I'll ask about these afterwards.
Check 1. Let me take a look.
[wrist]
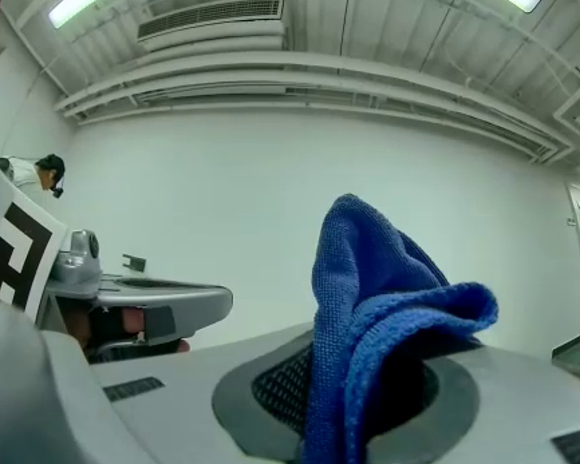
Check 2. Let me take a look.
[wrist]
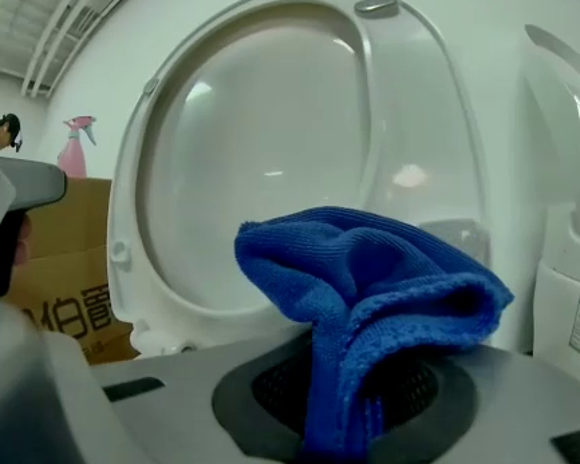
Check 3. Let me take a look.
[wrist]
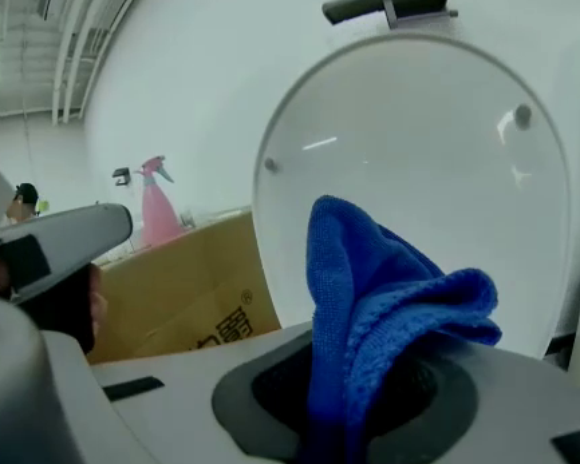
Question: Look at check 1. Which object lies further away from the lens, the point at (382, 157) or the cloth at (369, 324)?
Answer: the point at (382, 157)

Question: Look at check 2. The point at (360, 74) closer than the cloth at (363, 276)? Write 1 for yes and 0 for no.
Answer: 0

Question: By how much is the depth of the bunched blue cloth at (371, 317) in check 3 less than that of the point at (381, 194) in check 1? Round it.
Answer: 1.4 meters

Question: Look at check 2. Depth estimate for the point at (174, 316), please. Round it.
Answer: 0.2 meters

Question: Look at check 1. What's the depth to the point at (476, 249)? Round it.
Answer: 1.2 meters

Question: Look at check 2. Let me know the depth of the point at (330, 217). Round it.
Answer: 0.1 meters

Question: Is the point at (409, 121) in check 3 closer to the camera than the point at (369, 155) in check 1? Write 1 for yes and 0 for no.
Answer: 1

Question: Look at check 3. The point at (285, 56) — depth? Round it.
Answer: 0.5 meters

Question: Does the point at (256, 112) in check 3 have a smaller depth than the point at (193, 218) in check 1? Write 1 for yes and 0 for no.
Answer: 1

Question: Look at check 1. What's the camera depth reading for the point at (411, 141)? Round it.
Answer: 1.5 meters

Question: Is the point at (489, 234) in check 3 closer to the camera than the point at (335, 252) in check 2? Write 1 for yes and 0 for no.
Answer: 0

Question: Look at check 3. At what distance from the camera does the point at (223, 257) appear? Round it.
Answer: 0.5 meters

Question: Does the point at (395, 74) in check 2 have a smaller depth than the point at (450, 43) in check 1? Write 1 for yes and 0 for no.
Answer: 1

